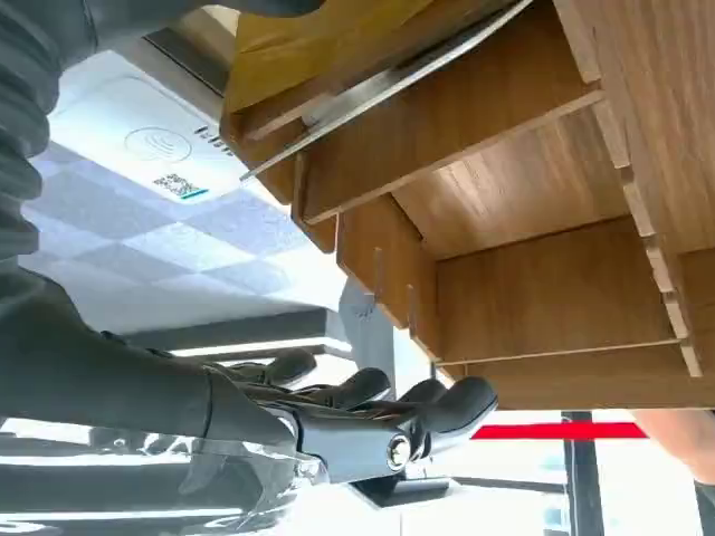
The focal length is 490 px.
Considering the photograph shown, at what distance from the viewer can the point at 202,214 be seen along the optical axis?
2.06 m

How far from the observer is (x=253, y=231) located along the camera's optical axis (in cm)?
220.0

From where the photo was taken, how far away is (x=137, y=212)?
207.1 cm

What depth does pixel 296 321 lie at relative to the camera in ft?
11.21

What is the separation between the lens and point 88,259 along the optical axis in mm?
2603

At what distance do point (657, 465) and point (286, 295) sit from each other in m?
2.41

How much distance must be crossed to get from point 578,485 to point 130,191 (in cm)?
290.4

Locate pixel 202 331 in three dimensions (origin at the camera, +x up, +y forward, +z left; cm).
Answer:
(-50.0, 383.7, 122.4)

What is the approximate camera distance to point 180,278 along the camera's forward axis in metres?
2.84

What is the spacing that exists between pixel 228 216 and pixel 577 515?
8.541 feet

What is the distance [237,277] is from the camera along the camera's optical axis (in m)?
2.79

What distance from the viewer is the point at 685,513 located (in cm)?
258.4

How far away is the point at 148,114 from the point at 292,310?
3.27 meters

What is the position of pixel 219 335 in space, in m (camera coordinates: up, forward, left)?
(-0.523, 3.745, 1.065)

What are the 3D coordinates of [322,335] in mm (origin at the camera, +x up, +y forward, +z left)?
(-458, 3279, 238)

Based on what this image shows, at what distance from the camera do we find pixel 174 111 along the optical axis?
202 mm

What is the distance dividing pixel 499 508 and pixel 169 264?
2.60m
